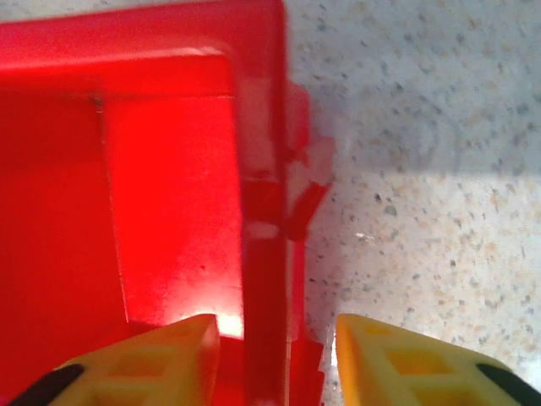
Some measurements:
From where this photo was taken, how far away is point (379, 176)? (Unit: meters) Approx. 0.129 m
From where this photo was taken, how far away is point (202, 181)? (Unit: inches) Approx. 5.9 in
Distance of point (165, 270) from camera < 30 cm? Yes
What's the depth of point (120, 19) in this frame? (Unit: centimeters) Approx. 6.1 cm
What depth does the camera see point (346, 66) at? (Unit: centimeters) Approx. 12.3 cm
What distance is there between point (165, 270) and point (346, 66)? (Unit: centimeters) Approx. 12.7 cm
